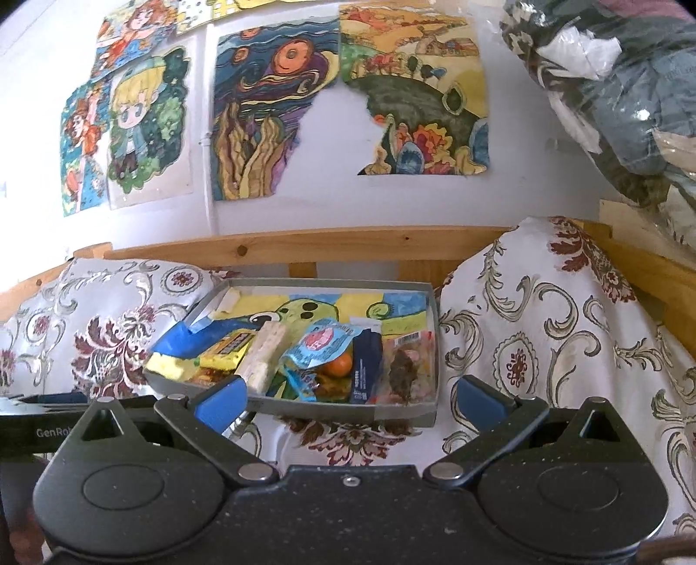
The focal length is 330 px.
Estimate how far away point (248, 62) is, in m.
0.486
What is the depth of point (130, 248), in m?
0.571
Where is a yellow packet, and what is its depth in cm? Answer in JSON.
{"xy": [225, 356], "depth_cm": 35.6}
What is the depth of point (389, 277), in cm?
54.1
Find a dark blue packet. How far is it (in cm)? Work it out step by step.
Position in the image: (366, 371)
Endpoints: (352, 366), (381, 367)
Size in the image = sqrt((381 - 352)^2 + (367 - 366)^2) = 29 px
True size ≈ 3.2 cm
Distance from the camera = focal length * true size / size in the image = 330 * 3.2 / 29 = 36.4 cm
